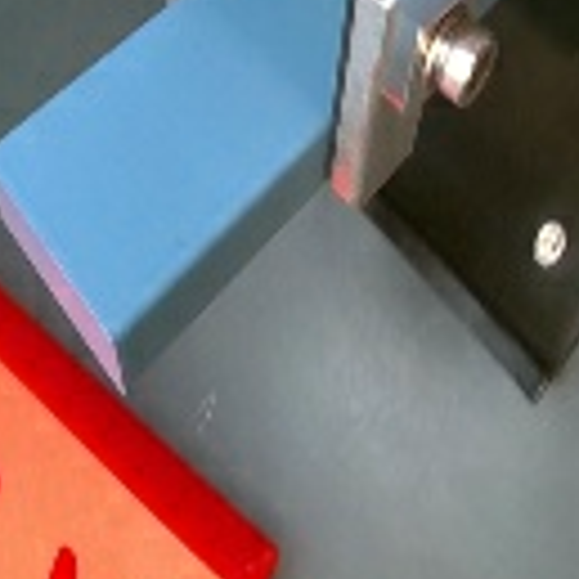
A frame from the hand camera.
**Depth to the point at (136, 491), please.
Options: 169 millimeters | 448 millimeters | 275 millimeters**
275 millimeters

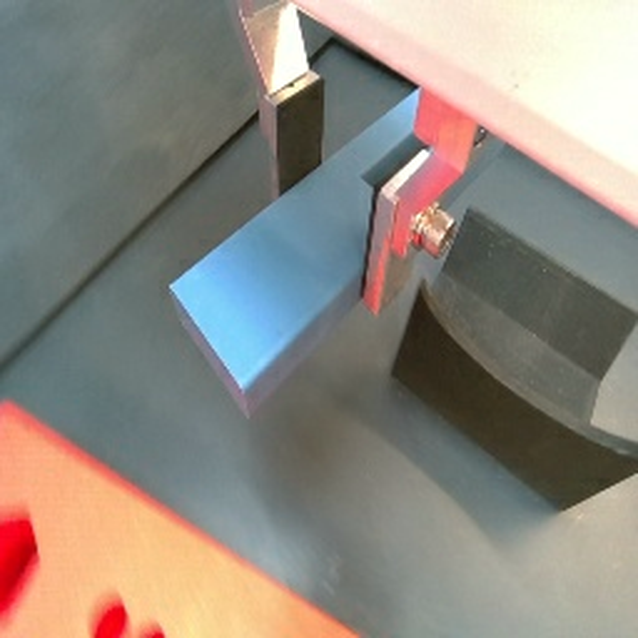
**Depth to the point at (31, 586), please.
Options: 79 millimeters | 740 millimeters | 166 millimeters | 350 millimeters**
166 millimeters

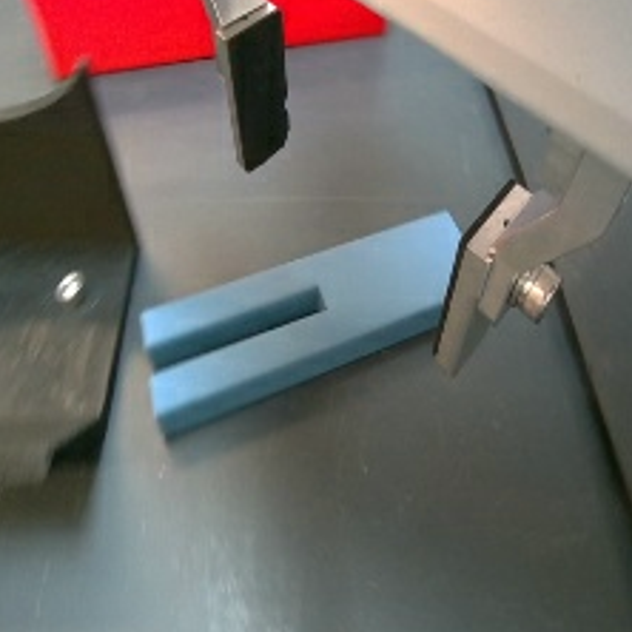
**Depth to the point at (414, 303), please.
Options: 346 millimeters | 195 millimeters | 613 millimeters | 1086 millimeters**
195 millimeters

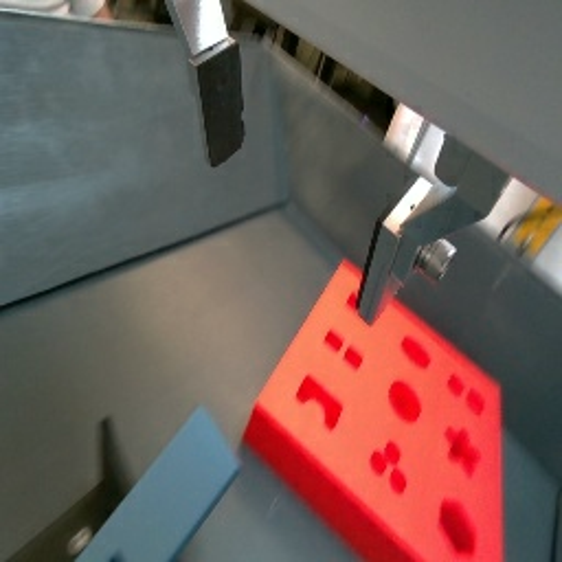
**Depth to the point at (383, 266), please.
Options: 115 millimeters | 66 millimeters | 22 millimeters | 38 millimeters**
115 millimeters

